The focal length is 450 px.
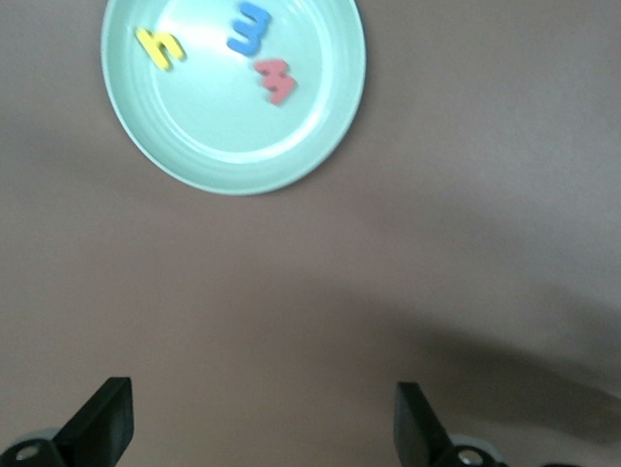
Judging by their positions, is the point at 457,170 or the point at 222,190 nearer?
the point at 222,190

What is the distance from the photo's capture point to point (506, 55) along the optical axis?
1.173 ft

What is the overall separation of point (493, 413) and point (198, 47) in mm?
438

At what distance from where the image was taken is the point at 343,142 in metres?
0.38

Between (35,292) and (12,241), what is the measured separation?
5.2cm

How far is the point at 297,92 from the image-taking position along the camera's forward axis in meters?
0.36

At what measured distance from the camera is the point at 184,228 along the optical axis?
0.40m

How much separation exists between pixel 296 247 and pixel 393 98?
15.0cm

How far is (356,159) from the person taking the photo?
14.96 inches

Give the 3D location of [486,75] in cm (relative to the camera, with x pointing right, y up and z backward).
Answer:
(14.1, 12.6, -36.2)

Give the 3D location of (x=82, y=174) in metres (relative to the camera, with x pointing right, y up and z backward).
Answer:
(-0.200, 0.051, -0.382)

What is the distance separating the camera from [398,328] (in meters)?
0.42

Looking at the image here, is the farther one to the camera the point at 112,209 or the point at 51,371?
the point at 51,371

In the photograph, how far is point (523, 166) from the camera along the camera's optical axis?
15.06 inches

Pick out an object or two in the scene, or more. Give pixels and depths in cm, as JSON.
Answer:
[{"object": "green plate", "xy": [210, 127], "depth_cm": 36.6}]

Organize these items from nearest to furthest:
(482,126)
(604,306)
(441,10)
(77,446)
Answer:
(77,446) < (441,10) < (482,126) < (604,306)

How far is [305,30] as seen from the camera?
0.35 m

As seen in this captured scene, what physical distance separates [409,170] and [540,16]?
0.15 meters
